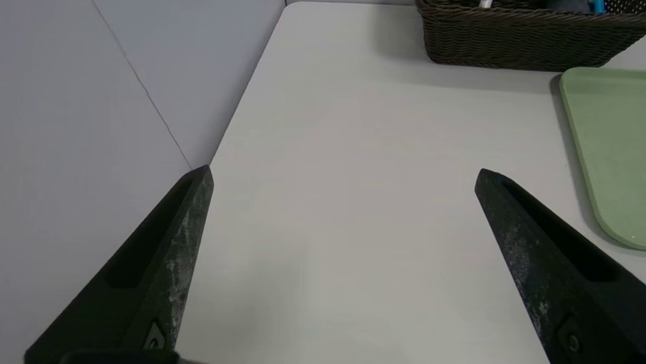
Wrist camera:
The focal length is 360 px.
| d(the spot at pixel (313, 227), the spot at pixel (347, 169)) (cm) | 8.6 |
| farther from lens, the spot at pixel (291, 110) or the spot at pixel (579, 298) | spot at pixel (291, 110) |
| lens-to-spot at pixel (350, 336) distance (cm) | 31.1 |
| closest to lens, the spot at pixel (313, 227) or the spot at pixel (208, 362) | spot at pixel (208, 362) |
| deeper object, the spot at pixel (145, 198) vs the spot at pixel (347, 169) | spot at pixel (347, 169) |
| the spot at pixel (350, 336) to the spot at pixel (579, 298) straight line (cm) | 26.2 |
